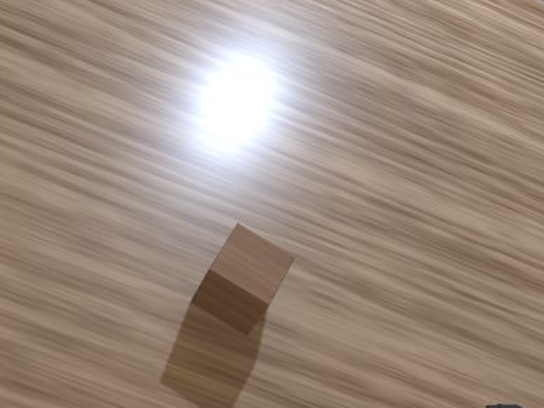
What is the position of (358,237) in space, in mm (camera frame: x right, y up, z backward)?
(45, -18, -459)

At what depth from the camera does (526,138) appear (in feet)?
1.822

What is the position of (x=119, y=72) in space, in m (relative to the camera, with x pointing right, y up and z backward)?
(-0.082, 0.071, -0.468)

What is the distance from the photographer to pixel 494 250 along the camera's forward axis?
489mm

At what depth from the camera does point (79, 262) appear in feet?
1.287

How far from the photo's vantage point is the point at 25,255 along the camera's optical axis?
1.262ft

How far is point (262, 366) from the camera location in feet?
1.296

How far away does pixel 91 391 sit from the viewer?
0.359m

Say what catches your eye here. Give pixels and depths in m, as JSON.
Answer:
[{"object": "cube", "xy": [243, 279], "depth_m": 0.381}]

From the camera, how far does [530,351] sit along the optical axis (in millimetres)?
456

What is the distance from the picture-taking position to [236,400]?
0.381m
